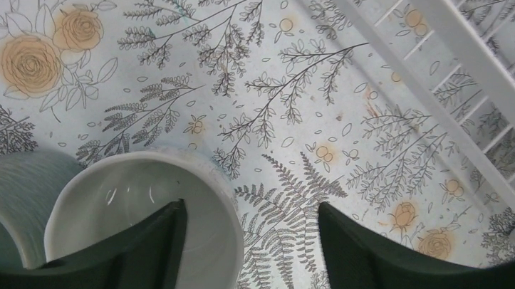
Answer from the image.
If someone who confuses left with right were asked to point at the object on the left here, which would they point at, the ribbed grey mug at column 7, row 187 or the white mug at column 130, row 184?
The white mug

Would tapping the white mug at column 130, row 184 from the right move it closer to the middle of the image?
No

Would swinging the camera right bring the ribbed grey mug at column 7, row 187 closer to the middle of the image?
No

